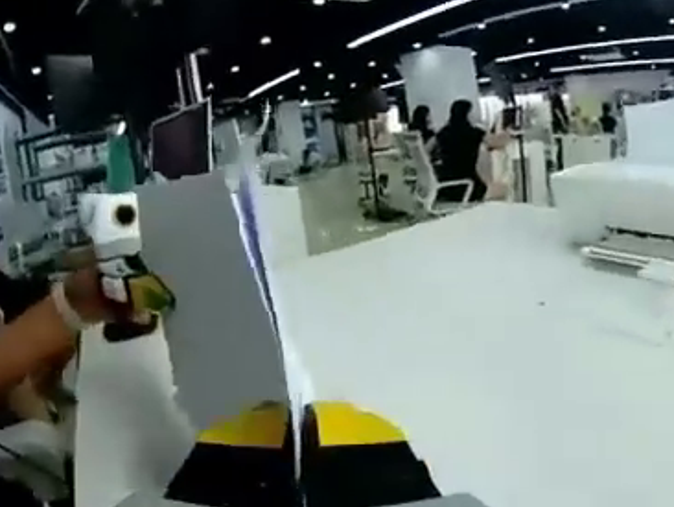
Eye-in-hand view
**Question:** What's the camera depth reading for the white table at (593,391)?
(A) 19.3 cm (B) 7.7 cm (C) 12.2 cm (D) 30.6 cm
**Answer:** D

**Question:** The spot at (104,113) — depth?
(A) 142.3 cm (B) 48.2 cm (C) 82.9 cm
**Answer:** A

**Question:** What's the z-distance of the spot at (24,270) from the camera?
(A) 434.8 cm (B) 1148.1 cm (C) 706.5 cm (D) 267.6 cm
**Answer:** D

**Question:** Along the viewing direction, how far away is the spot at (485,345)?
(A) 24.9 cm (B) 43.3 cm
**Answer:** B

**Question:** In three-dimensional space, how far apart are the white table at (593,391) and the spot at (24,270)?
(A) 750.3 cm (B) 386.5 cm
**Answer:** B

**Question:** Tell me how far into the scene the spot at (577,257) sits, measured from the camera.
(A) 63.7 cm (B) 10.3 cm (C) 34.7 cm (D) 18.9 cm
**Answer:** A

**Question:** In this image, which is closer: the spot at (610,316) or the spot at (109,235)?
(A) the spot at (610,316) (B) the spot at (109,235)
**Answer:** B

